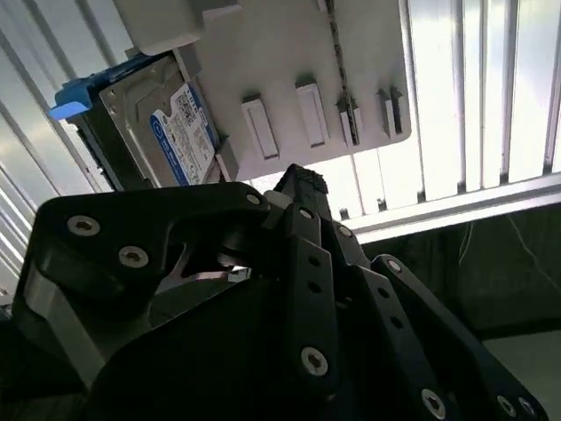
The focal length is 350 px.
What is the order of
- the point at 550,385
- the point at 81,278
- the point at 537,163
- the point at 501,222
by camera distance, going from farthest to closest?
1. the point at 550,385
2. the point at 501,222
3. the point at 537,163
4. the point at 81,278

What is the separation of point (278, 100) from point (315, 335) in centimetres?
25.5

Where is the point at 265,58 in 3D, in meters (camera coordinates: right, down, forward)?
(-0.012, -0.121, 0.278)

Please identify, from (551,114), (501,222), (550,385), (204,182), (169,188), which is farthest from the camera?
(550,385)

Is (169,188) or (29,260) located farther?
(169,188)

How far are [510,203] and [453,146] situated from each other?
94 mm

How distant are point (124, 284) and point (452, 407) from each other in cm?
6.7

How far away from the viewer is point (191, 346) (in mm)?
65

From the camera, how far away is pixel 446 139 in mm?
320

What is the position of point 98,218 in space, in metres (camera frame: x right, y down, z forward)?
(-0.039, 0.002, 0.075)

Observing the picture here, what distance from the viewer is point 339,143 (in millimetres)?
315

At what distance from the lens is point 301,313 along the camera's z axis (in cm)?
7.2

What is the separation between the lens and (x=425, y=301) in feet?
0.346

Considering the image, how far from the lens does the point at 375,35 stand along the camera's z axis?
26.9 cm

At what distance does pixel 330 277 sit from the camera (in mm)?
89

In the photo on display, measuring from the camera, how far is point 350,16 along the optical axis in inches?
10.30

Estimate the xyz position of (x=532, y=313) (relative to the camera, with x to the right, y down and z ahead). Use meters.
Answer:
(1.104, 0.450, 1.531)

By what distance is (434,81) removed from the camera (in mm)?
294

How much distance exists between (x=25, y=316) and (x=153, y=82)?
0.535ft

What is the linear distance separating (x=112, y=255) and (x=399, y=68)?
278 millimetres

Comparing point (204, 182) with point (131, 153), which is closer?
point (131, 153)

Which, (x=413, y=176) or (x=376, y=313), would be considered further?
(x=413, y=176)

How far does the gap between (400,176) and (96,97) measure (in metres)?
0.274
